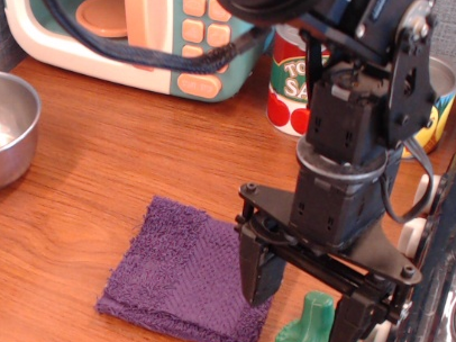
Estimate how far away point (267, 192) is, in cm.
36.0
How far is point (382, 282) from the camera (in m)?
0.323
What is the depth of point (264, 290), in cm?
38.6
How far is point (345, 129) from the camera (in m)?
0.288
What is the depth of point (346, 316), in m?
0.333
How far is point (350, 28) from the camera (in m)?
0.234
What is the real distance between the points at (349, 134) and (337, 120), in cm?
0.8
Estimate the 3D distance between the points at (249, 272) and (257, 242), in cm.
2.3
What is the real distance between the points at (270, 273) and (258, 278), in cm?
1.1
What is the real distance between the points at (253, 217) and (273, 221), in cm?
1.1
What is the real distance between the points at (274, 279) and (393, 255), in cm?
8.2
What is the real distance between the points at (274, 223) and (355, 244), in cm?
5.0
